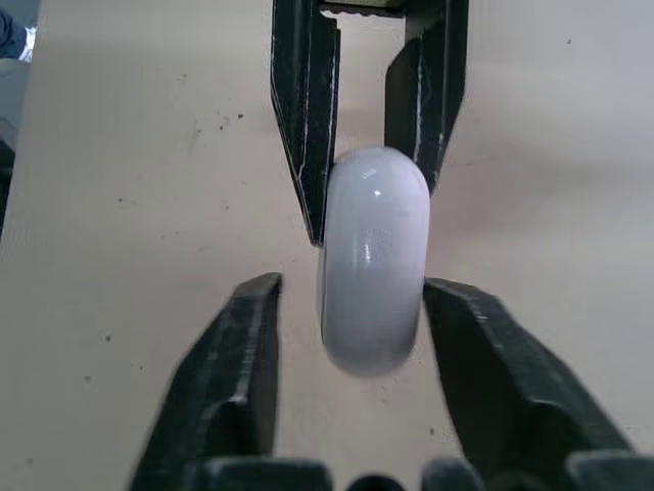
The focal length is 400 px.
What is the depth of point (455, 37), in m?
0.095
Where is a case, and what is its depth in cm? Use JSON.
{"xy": [374, 256], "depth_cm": 8.2}
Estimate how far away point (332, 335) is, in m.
0.087
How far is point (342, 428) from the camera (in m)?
0.104
